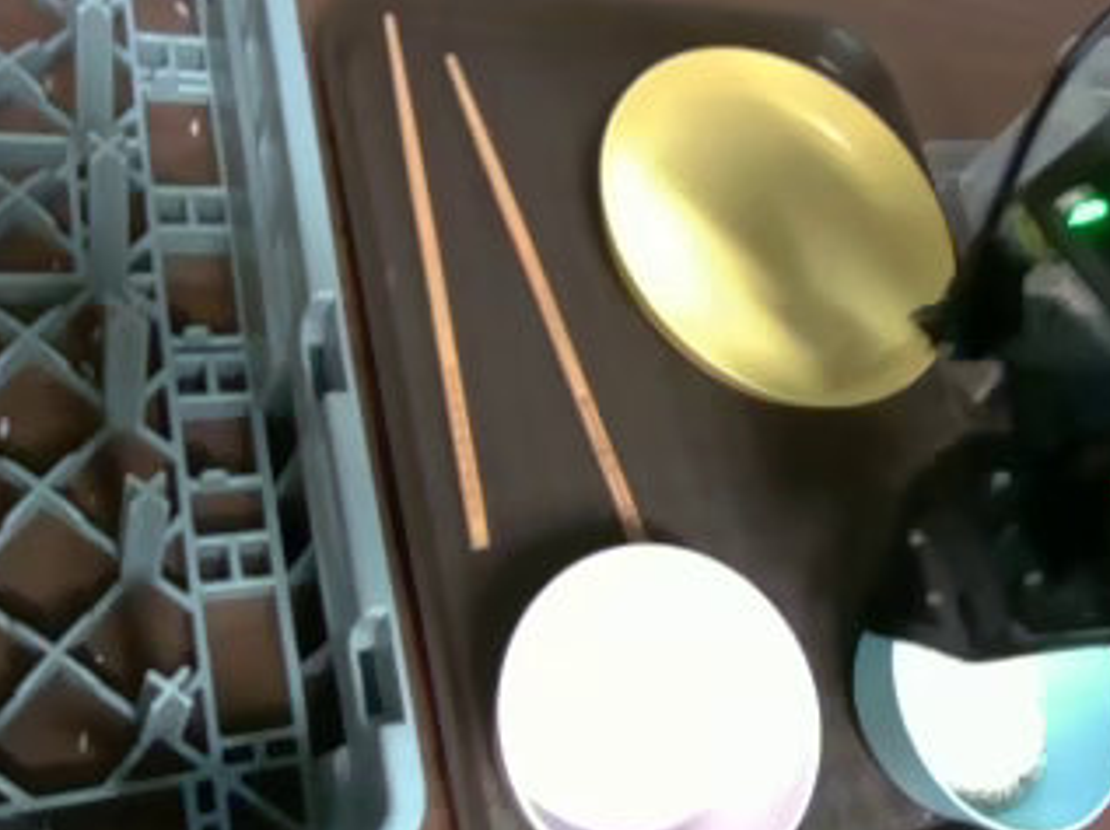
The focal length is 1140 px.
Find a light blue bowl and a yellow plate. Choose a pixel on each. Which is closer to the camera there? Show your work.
Light blue bowl: pixel (1062, 800), depth ≈ 46.2 cm
Yellow plate: pixel (765, 190), depth ≈ 54.1 cm
Compare the depths: 46.2 < 54.1
Closer to the camera: light blue bowl
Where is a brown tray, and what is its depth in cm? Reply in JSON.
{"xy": [765, 481], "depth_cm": 49.2}
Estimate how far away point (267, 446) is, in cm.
39.8
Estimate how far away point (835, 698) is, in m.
0.47
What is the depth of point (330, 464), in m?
0.32
